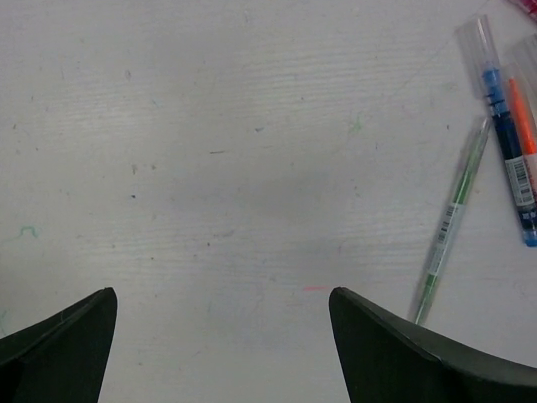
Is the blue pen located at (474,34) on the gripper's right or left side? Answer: Right.
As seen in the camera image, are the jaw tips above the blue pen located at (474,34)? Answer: No.
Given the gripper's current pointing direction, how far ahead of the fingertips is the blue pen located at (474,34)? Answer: ~15.3 centimetres.
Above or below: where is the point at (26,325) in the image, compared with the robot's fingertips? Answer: Below.
